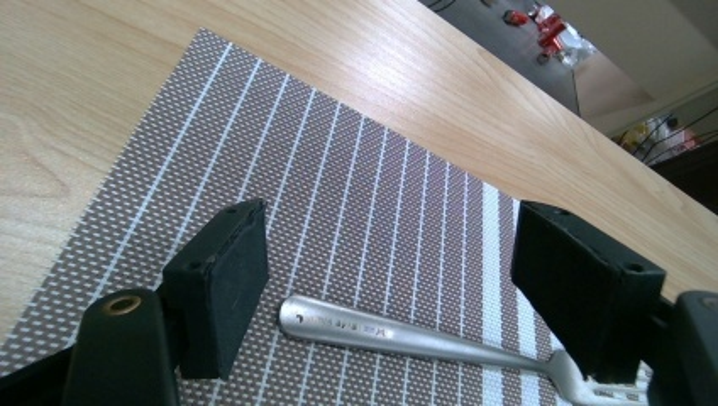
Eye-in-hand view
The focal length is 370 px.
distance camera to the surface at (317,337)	12 centimetres
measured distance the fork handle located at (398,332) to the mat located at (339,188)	6 centimetres
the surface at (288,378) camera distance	11 centimetres
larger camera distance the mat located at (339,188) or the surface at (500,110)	the surface at (500,110)
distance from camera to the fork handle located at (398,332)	13 centimetres
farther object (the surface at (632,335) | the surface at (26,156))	the surface at (26,156)
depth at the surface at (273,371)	11 centimetres
